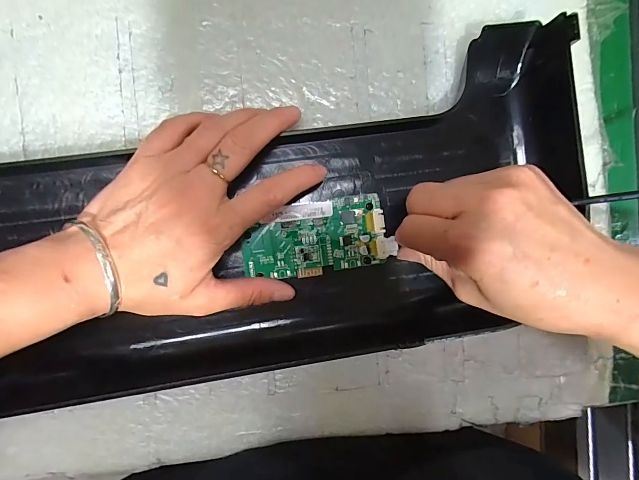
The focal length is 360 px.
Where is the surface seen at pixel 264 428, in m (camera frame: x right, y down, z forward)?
(-0.037, 0.127, 0.242)

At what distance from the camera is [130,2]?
0.766 ft

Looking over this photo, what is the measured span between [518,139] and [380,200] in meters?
0.106

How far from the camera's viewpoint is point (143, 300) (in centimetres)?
20.2

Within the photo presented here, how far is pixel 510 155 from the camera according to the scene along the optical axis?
0.819 ft

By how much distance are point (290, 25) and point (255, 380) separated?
0.241 m

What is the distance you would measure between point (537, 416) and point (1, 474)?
14.46 inches

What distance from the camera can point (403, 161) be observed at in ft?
0.819

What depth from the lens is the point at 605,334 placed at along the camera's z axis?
0.169 m

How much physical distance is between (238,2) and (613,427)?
17.96 inches

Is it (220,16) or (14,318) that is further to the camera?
(220,16)

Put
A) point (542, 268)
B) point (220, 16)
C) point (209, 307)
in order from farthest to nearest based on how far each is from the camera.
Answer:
1. point (220, 16)
2. point (209, 307)
3. point (542, 268)

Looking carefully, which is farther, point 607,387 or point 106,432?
point 607,387

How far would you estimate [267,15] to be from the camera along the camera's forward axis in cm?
24.3

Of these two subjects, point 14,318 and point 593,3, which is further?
point 593,3

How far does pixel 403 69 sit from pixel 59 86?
0.748 feet

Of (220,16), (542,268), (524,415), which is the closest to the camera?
(542,268)

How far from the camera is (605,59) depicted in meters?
0.273

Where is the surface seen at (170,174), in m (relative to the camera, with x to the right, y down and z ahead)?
(-0.084, -0.037, 0.202)

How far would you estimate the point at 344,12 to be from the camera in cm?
24.8

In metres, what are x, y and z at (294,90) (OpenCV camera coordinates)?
(-0.017, -0.102, 0.245)

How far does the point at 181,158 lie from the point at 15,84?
0.417 feet

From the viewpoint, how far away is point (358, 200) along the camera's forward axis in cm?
24.1
